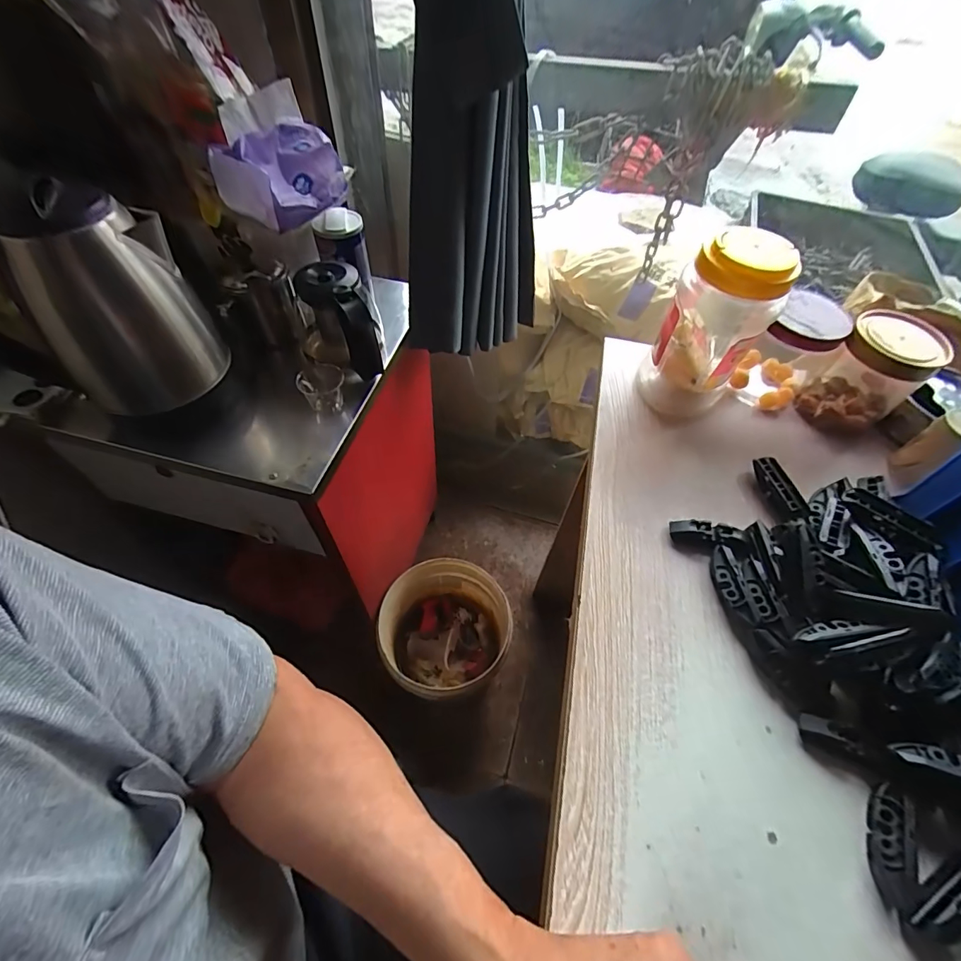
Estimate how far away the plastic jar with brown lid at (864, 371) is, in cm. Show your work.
Edge pixels: (805, 421), (926, 322)
True span ~ 16.4 cm
Span in the image = sqrt((926 - 805)**2 + (421 - 322)**2) = 156 px
Focal length ~ 450 px
Depth = focal length * true span / span in the image = 450 * 16.4 / 156 = 47.3 cm
